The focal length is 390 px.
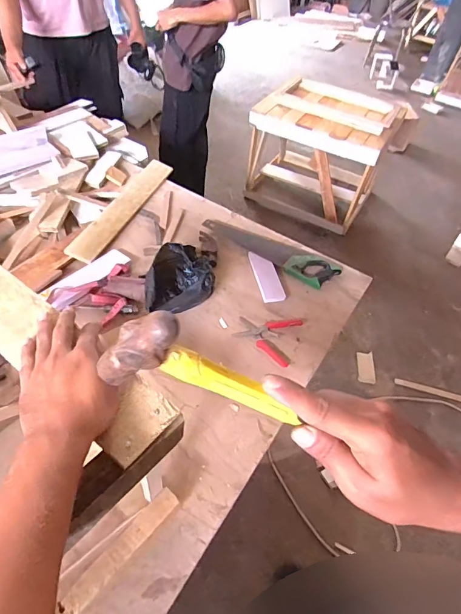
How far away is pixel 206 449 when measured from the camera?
0.817 m

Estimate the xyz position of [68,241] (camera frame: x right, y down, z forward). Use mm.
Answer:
(-483, -194, 1172)

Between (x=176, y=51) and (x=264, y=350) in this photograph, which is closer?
(x=264, y=350)

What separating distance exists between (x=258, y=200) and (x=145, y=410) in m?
2.524

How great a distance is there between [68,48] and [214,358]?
1885mm

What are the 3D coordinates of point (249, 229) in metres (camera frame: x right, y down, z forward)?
(0.064, -0.260, 1.311)

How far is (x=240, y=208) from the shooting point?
276.4 centimetres

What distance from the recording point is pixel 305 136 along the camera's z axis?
7.563 feet

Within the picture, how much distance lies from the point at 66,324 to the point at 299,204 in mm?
2509

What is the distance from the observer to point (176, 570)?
682 millimetres

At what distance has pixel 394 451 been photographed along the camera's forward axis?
0.278m

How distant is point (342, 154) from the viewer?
7.371ft

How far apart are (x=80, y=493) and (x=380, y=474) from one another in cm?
27.7

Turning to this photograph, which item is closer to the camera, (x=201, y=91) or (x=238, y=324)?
(x=238, y=324)

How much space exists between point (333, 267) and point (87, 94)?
1.716 metres

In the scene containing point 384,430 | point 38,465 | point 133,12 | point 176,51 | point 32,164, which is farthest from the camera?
point 133,12

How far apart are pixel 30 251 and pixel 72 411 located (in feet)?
3.097

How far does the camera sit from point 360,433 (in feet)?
0.908

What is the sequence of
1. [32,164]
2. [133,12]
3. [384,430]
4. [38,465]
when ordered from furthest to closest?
[133,12], [32,164], [38,465], [384,430]

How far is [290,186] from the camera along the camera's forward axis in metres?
2.816

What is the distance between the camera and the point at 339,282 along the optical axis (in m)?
1.174

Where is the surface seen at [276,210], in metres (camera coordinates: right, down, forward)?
(0.324, -0.685, 2.787)

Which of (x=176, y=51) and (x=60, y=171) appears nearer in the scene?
(x=60, y=171)
